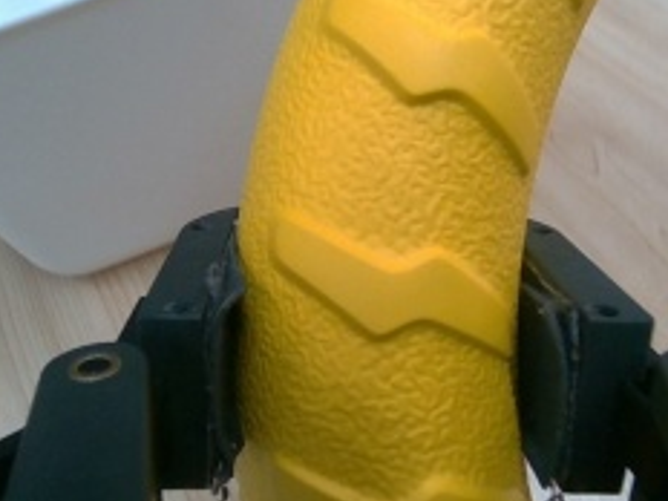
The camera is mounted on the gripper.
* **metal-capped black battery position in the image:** No metal-capped black battery in this image.
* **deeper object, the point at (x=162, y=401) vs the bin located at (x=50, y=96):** The bin located at (x=50, y=96).
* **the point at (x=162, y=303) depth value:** 77 millimeters.
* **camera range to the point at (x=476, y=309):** 79 millimeters.
